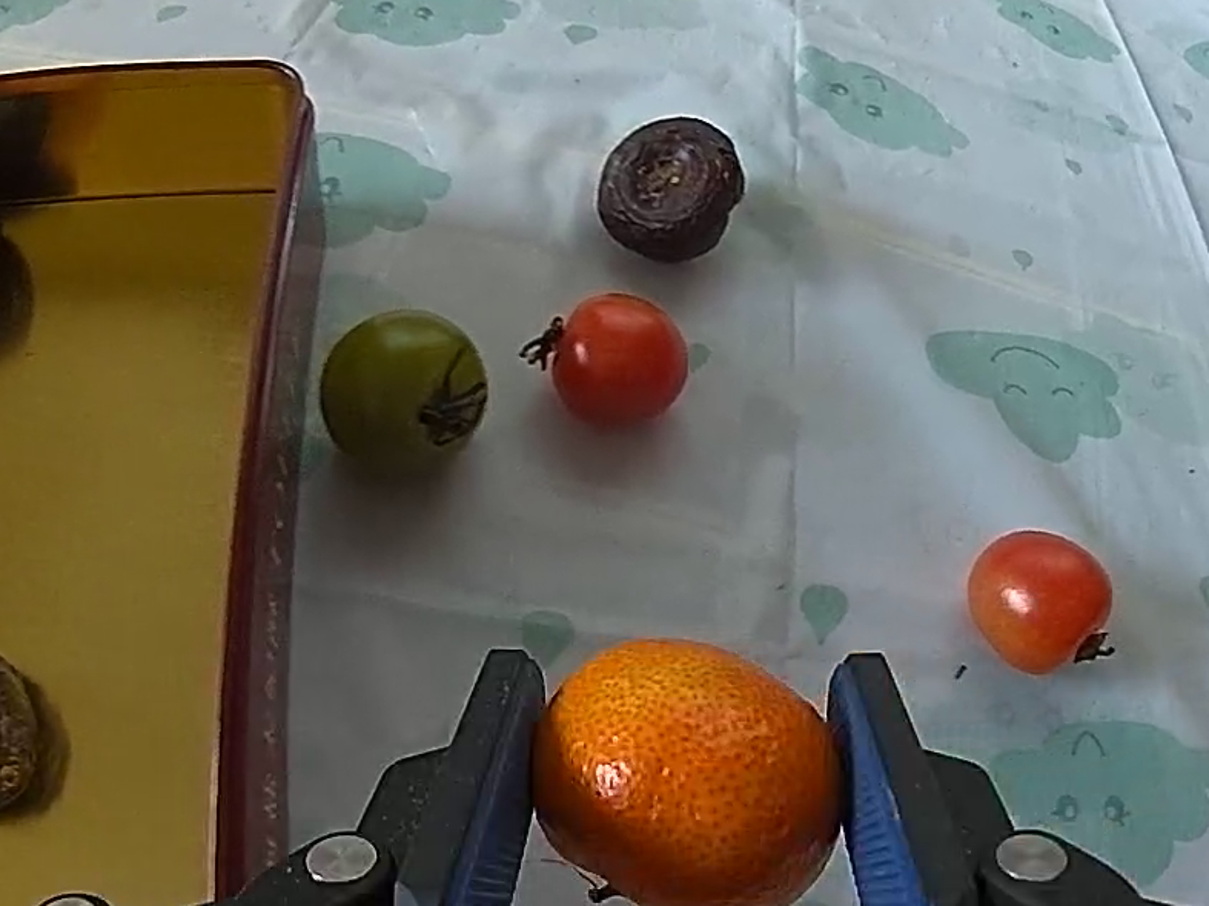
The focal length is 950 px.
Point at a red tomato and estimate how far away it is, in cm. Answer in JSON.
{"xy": [619, 360], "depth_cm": 21.4}
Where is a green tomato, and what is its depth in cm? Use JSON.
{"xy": [404, 398], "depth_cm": 18.8}
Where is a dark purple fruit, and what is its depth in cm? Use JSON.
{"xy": [673, 188], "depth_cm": 24.4}
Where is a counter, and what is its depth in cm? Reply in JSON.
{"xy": [1003, 88], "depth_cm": 34.8}
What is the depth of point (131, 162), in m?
0.22
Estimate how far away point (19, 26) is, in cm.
26.1
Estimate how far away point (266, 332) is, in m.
0.17
